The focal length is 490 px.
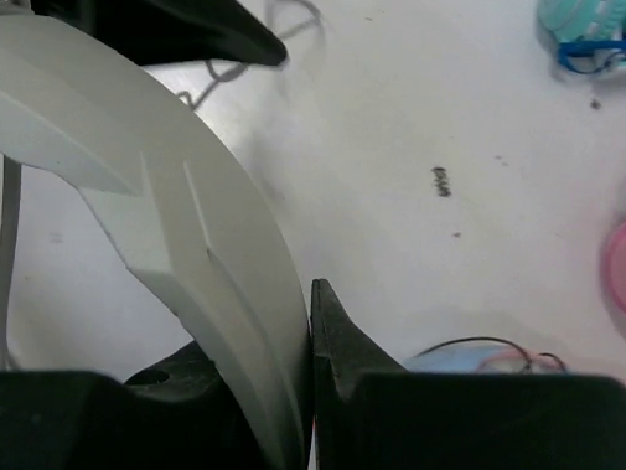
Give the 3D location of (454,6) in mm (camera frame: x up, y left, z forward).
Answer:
(214, -133, 451)

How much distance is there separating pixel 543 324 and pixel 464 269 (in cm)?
8.6

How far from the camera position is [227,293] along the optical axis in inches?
3.48

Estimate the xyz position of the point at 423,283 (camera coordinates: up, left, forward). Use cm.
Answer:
(-4.2, -9.6, 42.6)

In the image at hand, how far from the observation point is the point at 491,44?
45.0 centimetres

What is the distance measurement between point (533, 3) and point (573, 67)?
3.11 inches

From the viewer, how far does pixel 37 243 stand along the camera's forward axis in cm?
41.0

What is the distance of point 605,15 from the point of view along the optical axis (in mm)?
391

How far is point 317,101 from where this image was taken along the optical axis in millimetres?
435

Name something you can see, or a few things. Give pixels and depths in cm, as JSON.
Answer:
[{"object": "white headband", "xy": [231, 304], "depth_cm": 8.8}]

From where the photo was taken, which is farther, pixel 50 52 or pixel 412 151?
pixel 412 151

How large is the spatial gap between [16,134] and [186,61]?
0.457 feet

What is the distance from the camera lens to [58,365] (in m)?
0.403

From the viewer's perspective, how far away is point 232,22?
0.570 feet

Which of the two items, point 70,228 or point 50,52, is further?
point 70,228

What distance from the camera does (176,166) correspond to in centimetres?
9.0

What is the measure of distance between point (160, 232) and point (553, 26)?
459 millimetres

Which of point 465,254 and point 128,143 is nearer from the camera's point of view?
point 128,143
